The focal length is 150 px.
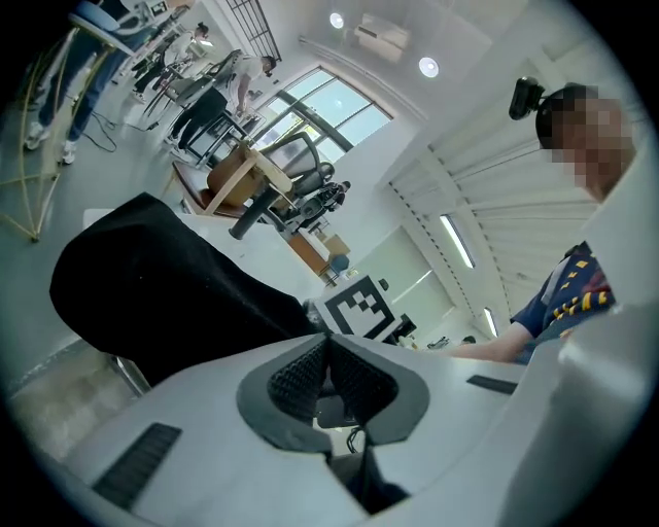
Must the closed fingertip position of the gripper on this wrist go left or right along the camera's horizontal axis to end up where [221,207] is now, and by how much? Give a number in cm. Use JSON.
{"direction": "left", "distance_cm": 44.0}

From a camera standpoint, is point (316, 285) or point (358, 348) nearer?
point (358, 348)

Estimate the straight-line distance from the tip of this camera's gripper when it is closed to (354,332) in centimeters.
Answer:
2.1

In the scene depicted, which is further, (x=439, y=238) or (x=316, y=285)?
(x=439, y=238)

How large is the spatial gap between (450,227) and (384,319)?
10.092 feet

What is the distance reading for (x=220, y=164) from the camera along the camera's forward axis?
475 mm

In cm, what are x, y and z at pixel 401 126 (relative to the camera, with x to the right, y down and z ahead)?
(200.7, -362.1, 318.5)

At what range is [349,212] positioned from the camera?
3847 millimetres

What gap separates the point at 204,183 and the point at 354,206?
3651 mm

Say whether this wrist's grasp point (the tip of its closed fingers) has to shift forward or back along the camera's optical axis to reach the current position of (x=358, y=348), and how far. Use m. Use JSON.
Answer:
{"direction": "back", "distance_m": 0.029}

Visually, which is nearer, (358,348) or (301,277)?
(358,348)

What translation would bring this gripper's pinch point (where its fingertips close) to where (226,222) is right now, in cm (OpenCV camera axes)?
(-30.4, -16.2, 29.3)

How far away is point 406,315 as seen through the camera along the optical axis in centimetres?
427.6

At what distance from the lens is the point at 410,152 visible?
197.7 cm

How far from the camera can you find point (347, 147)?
376.6 centimetres

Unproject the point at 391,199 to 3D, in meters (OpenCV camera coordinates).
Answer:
(1.707, -1.594, 3.757)

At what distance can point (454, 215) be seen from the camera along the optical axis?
232.6cm

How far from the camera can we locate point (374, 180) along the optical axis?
3.645 m

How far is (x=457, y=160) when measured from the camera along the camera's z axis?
60.30 inches

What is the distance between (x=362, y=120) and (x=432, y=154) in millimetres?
3027

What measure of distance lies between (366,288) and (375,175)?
4282mm

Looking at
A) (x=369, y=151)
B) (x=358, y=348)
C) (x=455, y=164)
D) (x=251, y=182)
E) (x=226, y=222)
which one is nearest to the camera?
(x=358, y=348)

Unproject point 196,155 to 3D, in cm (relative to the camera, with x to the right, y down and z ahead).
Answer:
(-182.7, -145.4, 153.6)

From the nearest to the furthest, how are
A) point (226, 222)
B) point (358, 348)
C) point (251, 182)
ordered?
point (358, 348) < point (226, 222) < point (251, 182)

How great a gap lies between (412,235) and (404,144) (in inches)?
97.97

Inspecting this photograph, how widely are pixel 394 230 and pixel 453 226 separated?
1.783 metres

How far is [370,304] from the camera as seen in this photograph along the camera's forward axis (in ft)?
0.440
